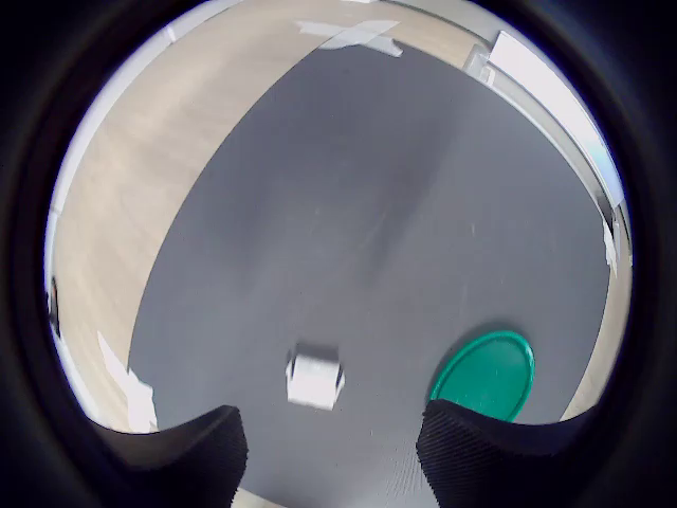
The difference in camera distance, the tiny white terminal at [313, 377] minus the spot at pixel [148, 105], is -3.2 cm.
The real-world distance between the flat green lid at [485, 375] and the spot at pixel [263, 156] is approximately 18.9 cm.
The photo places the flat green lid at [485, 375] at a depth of 14.9 cm.
